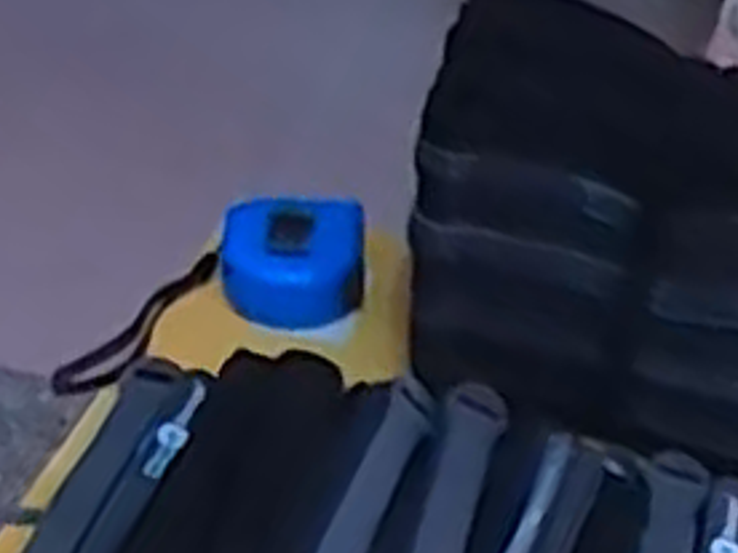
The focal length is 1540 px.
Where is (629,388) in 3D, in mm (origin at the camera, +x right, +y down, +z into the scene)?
(110, 47, 643)

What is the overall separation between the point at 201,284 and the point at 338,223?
73 millimetres

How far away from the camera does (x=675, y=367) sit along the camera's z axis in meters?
0.625

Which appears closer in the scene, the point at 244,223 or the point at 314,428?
the point at 314,428

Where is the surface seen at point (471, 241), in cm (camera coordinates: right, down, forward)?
(4.3, -1.4, 64.0)

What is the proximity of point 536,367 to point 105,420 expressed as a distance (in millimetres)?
189

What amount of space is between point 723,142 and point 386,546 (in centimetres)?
20.6

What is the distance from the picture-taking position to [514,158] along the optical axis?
621 millimetres

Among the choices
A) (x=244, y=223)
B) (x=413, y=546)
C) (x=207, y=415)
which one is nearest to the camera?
(x=413, y=546)

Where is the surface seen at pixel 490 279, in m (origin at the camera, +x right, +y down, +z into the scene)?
(0.051, 0.001, 0.649)

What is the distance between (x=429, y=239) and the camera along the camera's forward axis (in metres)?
0.641

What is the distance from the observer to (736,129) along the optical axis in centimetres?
60.6

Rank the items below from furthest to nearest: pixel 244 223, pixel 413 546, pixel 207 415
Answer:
pixel 244 223, pixel 207 415, pixel 413 546

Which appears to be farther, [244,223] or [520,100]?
[244,223]

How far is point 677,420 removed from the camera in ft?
2.113

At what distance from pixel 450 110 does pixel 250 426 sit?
5.84 inches

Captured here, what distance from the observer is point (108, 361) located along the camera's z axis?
70.9cm

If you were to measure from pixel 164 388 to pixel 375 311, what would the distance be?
11.9cm

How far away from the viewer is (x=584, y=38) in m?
0.617

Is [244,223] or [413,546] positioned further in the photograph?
[244,223]

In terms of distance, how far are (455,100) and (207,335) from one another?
197mm

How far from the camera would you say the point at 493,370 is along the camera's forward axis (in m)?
0.670

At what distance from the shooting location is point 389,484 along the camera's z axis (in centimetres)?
61.6
